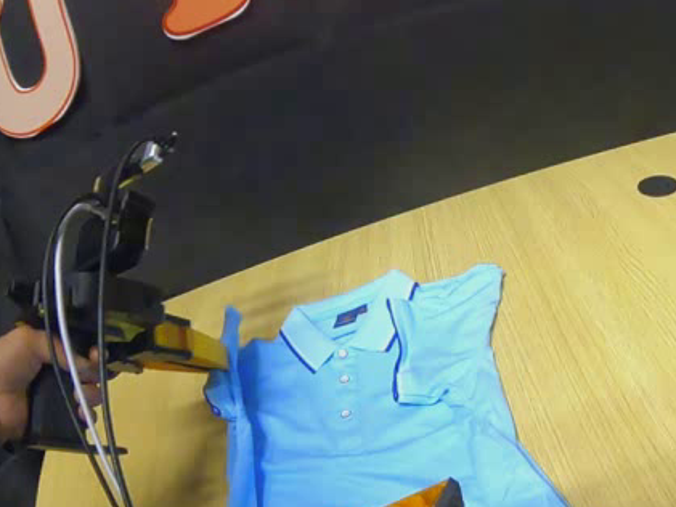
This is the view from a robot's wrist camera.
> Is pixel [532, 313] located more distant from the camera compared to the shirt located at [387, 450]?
yes
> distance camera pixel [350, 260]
678mm
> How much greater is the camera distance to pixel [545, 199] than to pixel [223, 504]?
178mm
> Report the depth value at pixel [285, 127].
640mm
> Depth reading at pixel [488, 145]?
638mm
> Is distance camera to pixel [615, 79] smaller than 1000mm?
yes
